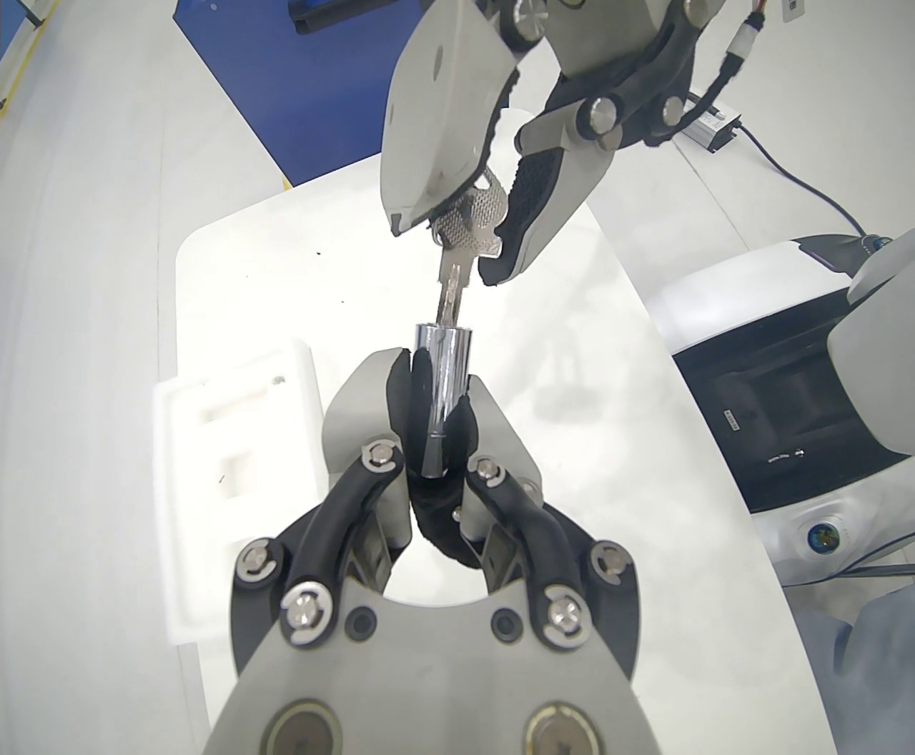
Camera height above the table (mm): 375
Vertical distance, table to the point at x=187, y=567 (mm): 40
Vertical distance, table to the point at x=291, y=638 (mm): 316
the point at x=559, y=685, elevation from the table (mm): 310
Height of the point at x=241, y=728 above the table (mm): 323
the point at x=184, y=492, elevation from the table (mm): 38
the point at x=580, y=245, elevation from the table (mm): 0
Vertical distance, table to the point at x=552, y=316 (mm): 0
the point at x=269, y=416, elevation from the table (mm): 32
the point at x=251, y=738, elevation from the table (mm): 323
